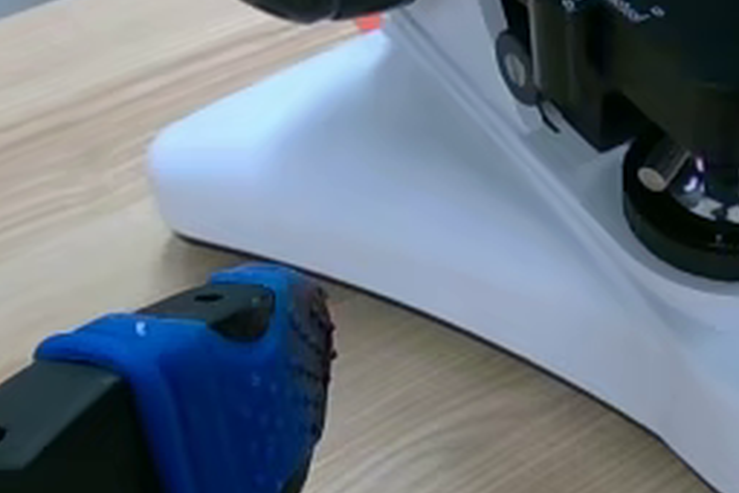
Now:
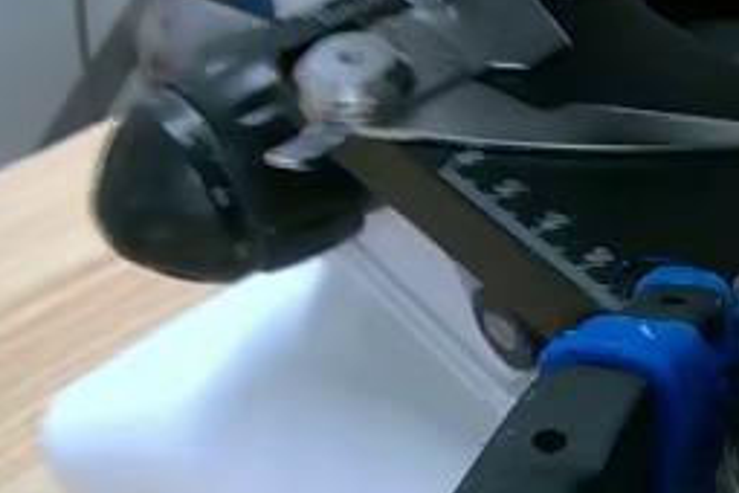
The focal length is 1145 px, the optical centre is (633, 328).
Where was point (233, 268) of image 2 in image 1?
[313, 8]
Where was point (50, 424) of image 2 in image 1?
[154, 149]
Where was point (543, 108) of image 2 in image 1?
out of view
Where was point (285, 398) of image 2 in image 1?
[345, 141]
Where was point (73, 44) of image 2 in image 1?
out of view
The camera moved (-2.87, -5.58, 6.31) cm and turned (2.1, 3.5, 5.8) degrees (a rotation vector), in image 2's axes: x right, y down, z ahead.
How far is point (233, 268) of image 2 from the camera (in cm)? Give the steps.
Same point in image 1: (313, 8)
Lens distortion: small
With the camera's turn undone = (313, 8) rotated by (-2.1, -3.5, -5.8) degrees = (210, 85)
Disparity in y = 85 − 268 = -183 px
Pixels from centre = 85 − 328 = -243 px
Depth = (focal length × move down − pixels from centre × move ahead) / disparity = (1145 × (-5.58) − (-243) × 6.31) / (-183) = (-6389.1 − (-1533.33)) / (-183) = -4855.77 / (-183) = 26.5 cm
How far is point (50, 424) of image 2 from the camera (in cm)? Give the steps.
Same point in image 1: (154, 149)
Lens distortion: small
With the camera's turn undone = (154, 149) rotated by (-2.1, -3.5, -5.8) degrees = (58, 241)
Disparity in y = 241 − 424 = -183 px
Pixels from centre = 241 − 328 = -87 px
Depth = (focal length × move down − pixels from centre × move ahead) / disparity = (1145 × (-5.58) − (-87) × 6.31) / (-183) = (-6389.1 − (-548.97)) / (-183) = -5840.13 / (-183) = 31.9 cm
